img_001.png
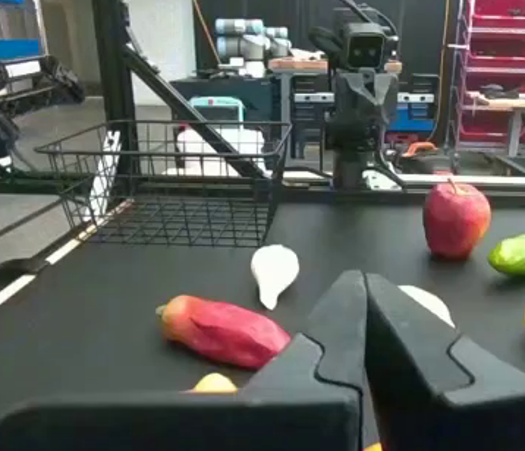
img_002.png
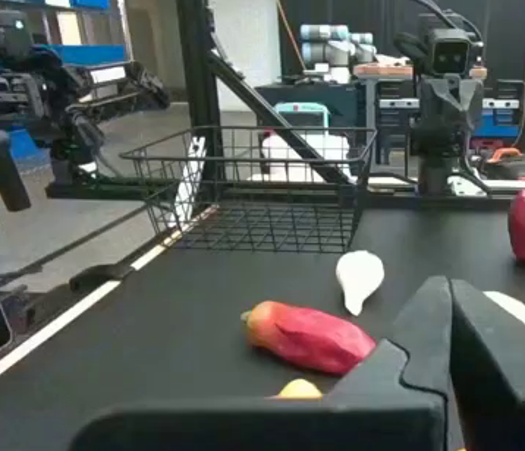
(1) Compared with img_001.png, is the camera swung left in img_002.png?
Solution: yes
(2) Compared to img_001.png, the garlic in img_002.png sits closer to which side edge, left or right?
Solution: right
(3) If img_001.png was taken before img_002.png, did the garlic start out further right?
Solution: no
